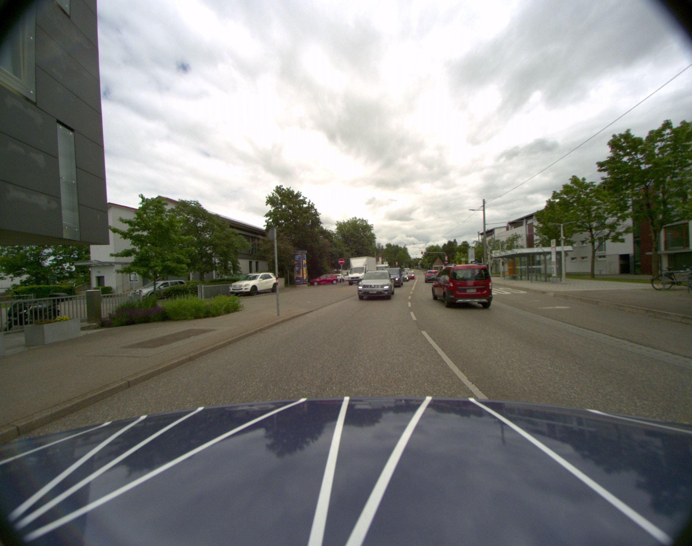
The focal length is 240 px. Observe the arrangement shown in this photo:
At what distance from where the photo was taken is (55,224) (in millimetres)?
6379

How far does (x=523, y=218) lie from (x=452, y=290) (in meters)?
50.4

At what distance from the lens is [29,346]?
236 inches

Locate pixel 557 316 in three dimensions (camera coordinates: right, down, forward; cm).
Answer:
(696, 133, 805)

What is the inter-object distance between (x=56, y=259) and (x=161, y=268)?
4826cm

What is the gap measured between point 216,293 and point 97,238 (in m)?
12.2

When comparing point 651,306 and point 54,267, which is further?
point 54,267

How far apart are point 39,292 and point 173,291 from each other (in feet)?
47.7

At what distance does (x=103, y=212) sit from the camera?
7.88 meters

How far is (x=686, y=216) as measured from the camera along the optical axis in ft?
24.8

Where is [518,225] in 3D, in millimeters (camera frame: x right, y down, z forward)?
(34615, -10191, 49038)

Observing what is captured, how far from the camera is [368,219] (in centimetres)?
7093

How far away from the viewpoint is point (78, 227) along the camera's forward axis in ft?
23.2

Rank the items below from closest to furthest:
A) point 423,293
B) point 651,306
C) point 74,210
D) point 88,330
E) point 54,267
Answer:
1. point 74,210
2. point 651,306
3. point 88,330
4. point 423,293
5. point 54,267

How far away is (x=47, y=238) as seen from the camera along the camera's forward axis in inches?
243

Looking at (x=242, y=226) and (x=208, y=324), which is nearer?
(x=208, y=324)

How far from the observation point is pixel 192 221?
63.4 ft

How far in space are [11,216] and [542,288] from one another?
70.5 ft

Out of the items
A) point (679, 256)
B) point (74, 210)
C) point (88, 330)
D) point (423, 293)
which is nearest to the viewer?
point (74, 210)

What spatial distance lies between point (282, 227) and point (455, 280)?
24261 mm

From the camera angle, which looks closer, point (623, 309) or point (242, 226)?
point (623, 309)

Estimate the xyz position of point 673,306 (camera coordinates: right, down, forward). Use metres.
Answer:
(10.27, 0.95, 7.64)

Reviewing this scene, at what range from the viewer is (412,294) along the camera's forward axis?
16128mm
